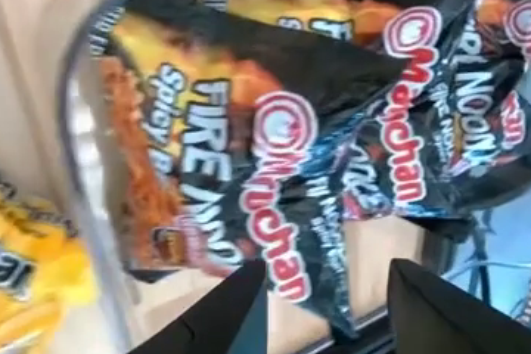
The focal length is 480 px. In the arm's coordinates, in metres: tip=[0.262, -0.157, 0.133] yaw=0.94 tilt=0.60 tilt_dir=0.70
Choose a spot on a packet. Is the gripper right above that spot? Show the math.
Packet: pixel (241, 105)
Where the gripper would land: (207, 168)
Offset right in the picture: about 0.012 m
Offset up in the picture: about 0.020 m
Picture right, in the arm's axes = (cos(yaw), sin(yaw)) = (cos(0.94), sin(0.94)) = (0.590, 0.808)
Picture up, in the arm's axes = (-sin(yaw), cos(yaw)) = (-0.808, 0.590)
Move = offset right * picture right + offset up * picture up = 0.012 * (0.590, 0.808) + 0.020 * (-0.808, 0.590) = (-0.009, 0.021) m
New position = tip + move = (0.262, -0.157) + (-0.009, 0.021) = (0.253, -0.136) m
Length of the move = sqrt((-0.009)^2 + 0.021^2) = 0.023 m
Lined up (within 0.02 m)? 0.023 >= 0.02, so no
